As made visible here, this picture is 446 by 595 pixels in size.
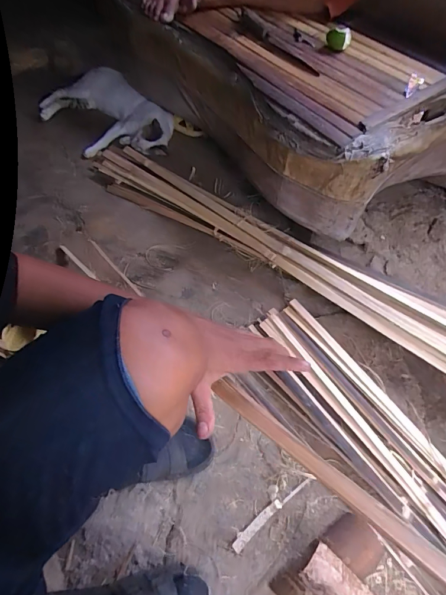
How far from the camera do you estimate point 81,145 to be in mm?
1153

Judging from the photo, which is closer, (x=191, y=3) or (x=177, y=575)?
(x=177, y=575)

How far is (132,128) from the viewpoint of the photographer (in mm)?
1127

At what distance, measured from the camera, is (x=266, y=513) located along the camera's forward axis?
0.660 m

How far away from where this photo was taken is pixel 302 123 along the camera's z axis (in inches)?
29.61

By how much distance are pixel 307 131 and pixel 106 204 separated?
1.817 feet

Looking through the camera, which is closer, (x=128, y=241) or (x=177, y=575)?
(x=177, y=575)

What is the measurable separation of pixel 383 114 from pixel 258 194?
353 millimetres

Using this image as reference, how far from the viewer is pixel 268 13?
102.3 cm

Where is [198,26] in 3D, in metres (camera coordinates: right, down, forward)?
(-0.061, -0.671, 0.938)

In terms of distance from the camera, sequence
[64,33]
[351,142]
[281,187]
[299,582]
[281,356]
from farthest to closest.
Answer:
[64,33] → [281,187] → [351,142] → [299,582] → [281,356]

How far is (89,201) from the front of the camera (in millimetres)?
1023

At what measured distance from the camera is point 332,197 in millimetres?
808

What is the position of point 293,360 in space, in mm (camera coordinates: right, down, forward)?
(81, 73, 440)

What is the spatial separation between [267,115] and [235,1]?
0.425 meters

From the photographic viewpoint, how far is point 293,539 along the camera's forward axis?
2.130 ft

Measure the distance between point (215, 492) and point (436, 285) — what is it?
744 millimetres

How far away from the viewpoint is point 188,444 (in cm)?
68.0

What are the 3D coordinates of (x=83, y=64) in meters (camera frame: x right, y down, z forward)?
(-0.480, -0.800, 1.297)

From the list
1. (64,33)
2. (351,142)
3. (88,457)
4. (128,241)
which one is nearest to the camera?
(88,457)

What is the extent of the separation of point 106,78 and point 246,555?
1351mm

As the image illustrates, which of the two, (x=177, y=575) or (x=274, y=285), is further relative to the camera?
(x=274, y=285)

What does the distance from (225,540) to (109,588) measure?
19.2 centimetres
